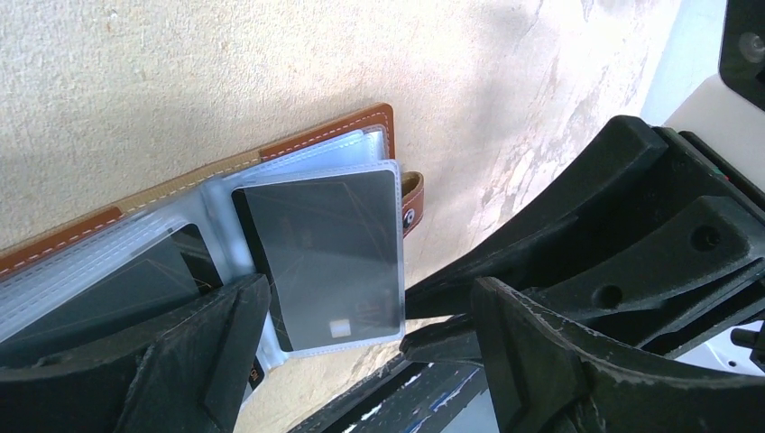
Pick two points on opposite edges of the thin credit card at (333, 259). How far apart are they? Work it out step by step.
Real size ≈ 5.4 cm
Opposite edges: (258, 270), (398, 251)
Apparent size = √((398 − 258)² + (270 − 251)²) = 141 px
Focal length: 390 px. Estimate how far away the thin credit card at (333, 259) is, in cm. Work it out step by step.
Depth = focal length × real size ÷ apparent size = 390 × 5.4 ÷ 141 = 14.9 cm
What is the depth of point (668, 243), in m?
0.122
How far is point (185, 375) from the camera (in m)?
0.088
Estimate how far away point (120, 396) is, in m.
0.067
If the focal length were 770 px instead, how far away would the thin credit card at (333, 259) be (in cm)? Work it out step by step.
Depth = focal length × real size ÷ apparent size = 770 × 5.4 ÷ 141 = 29.5 cm
